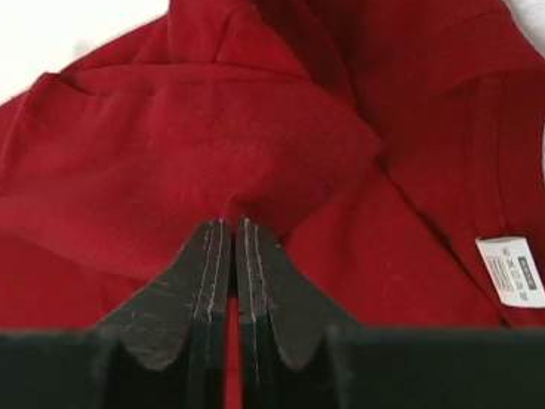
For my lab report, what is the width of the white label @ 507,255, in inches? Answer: 0.6 in.
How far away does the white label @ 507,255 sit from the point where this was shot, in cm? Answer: 20.6 cm.
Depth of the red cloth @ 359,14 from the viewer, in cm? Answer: 21.0 cm.
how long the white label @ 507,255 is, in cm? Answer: 2.7 cm.
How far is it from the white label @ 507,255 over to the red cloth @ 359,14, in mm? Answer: 101 mm.
